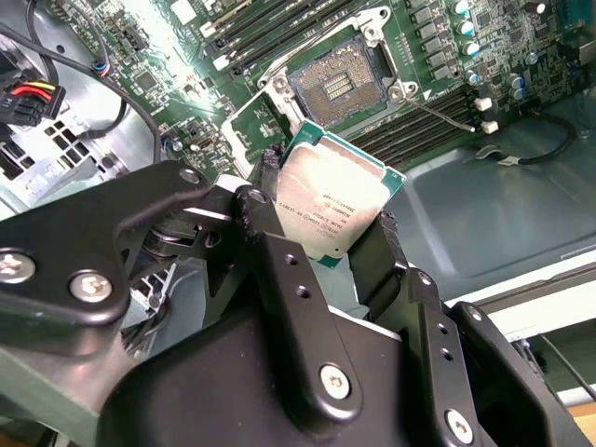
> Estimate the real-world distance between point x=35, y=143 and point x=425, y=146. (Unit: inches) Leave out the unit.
11.6
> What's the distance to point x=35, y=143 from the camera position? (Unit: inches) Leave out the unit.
10.4
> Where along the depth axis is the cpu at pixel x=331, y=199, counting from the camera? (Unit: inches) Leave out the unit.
5.6
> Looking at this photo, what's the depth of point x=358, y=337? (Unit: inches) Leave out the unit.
3.4
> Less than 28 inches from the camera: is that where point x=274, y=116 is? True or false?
true
